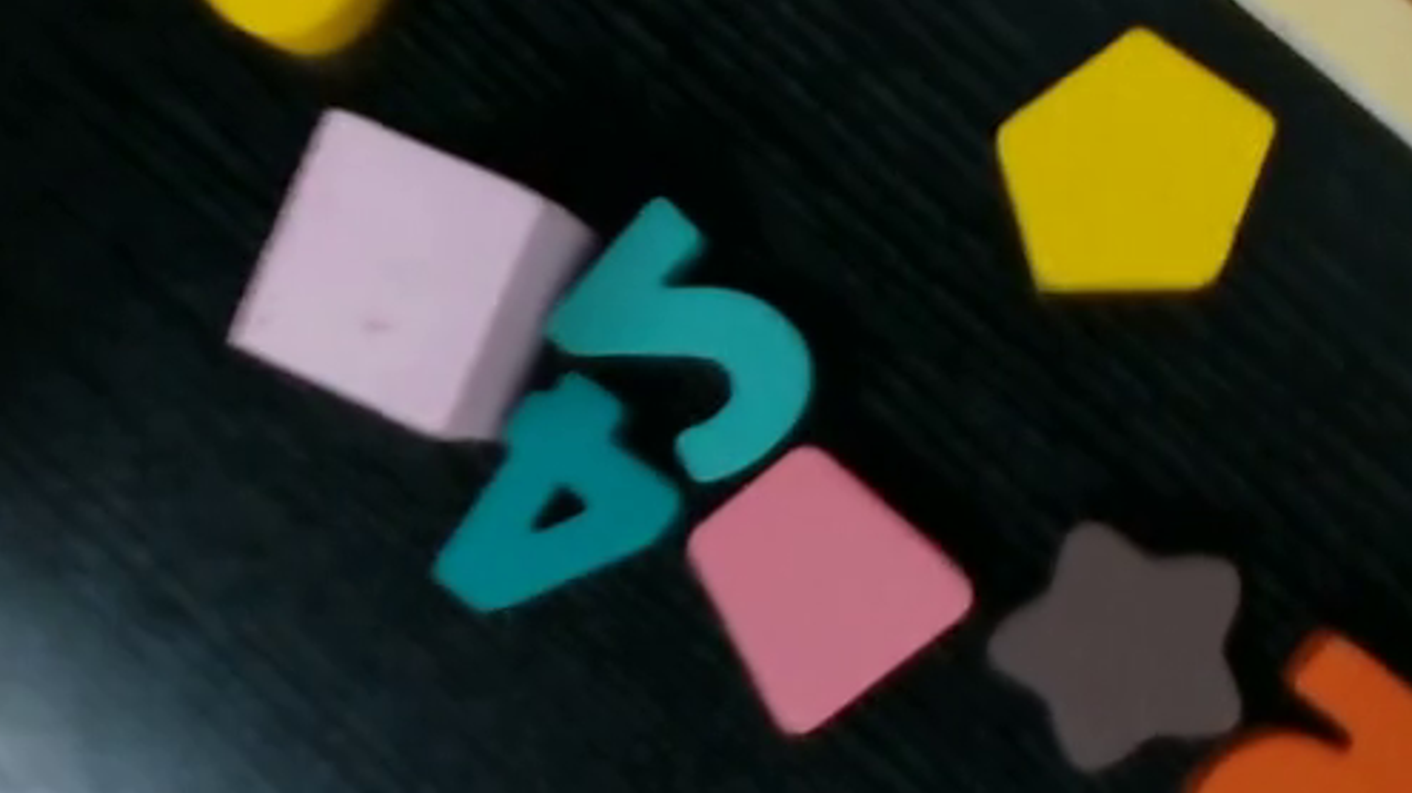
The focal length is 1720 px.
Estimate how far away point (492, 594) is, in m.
0.257
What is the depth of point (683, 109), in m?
0.252
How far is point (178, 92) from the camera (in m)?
0.271
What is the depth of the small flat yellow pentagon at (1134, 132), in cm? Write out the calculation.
True size ≈ 3.5 cm
Opposite edges: (1131, 29), (1141, 292)
Size in the image = √((1141 − 1131)² + (292 − 29)²) = 263 px
Depth = focal length × true size ÷ size in the image = 1720 × 3.5 ÷ 263 = 22.9 cm
